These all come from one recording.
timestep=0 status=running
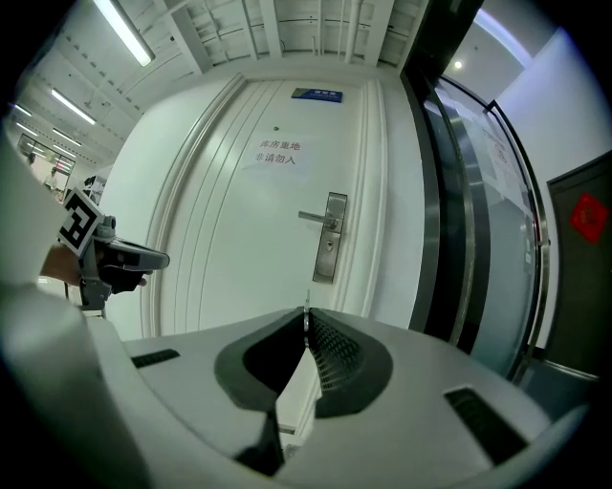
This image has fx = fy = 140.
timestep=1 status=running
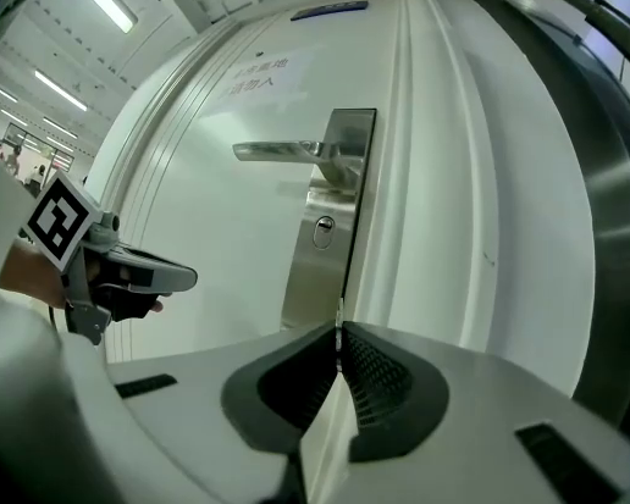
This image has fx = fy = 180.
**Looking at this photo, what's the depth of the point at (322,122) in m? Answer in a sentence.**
The camera is 0.258 metres from the point at (322,122).

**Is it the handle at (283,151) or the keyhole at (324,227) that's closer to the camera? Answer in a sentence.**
The handle is the nearer one.

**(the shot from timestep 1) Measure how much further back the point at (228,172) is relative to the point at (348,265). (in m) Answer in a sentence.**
The gap is 0.097 metres.

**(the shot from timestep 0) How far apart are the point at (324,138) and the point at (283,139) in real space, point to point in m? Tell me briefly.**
0.194 metres

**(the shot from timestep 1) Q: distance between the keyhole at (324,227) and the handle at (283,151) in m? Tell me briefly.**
Best guess: 0.099 metres.

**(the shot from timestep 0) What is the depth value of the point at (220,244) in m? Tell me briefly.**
Roughly 0.533 metres from the viewpoint.

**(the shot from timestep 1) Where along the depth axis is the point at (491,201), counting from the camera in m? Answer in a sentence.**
The camera is 0.122 metres from the point at (491,201).

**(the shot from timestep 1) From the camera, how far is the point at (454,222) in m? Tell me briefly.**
Around 0.138 metres.

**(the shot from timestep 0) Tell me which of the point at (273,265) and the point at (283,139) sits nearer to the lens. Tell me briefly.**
Closer: the point at (273,265)

